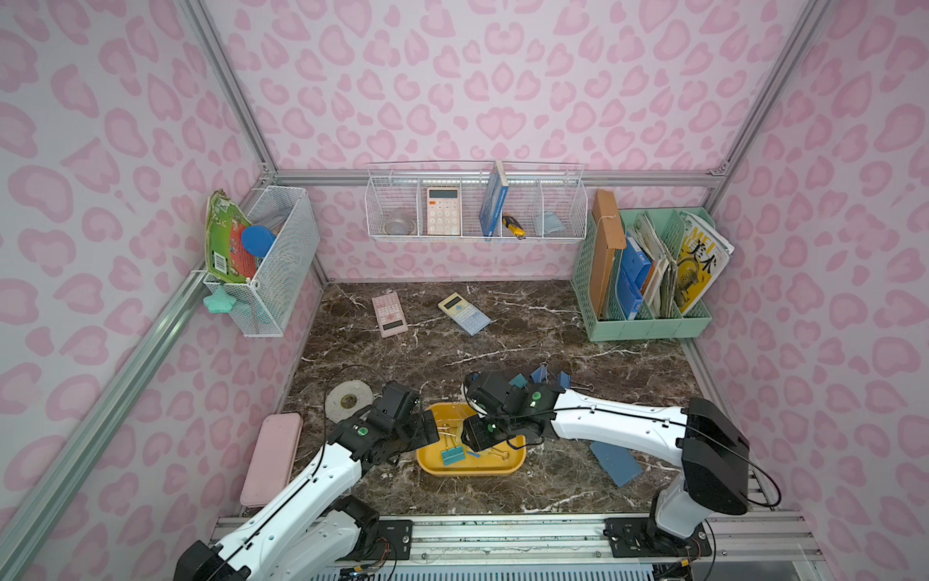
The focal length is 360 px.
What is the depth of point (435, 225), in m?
0.970
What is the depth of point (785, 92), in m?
0.795
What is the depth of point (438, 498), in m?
0.803
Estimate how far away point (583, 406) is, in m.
0.541
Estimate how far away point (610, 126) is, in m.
0.898
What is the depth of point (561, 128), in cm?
90.4
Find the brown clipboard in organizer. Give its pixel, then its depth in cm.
(608, 234), 85.6 cm
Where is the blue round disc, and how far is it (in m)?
(256, 239), 0.773 m
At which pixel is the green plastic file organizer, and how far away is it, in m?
(637, 274), 0.977 m
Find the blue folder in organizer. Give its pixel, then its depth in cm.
(634, 267), 98.9 cm
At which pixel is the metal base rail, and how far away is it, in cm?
(787, 542), 73.5 cm
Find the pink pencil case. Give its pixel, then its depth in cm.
(275, 450), 85.9 cm
